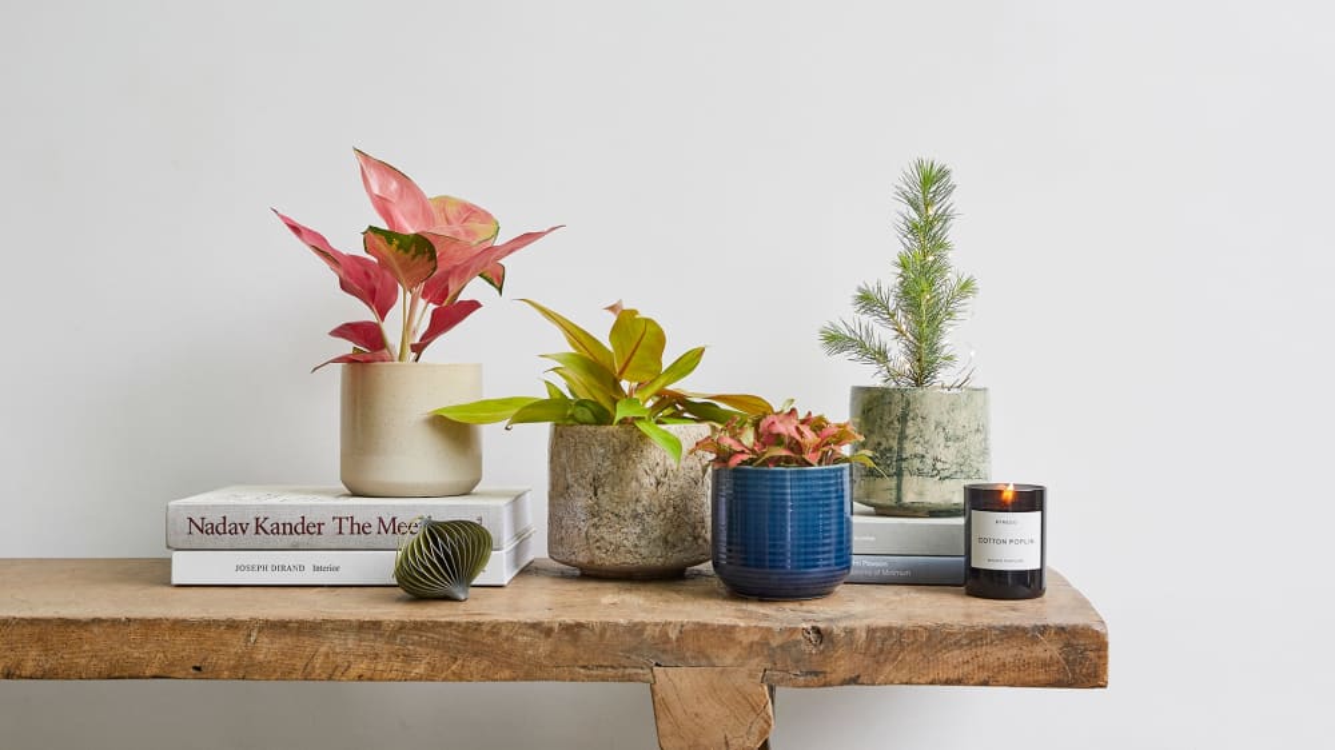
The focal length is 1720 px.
1. Give me the range from the camera to the navy blue ceramic pot at pixel (782, 530). Answer in m.
It's roughly 1.36 m from the lens.
2. please estimate depth for the white book at pixel (323, 567)
Answer in m.
That's 1.43 m.
3. Distance, the navy blue ceramic pot at pixel (782, 530) to the green speckled planter at pixel (920, 447) (m)?
Best guess: 0.19 m.
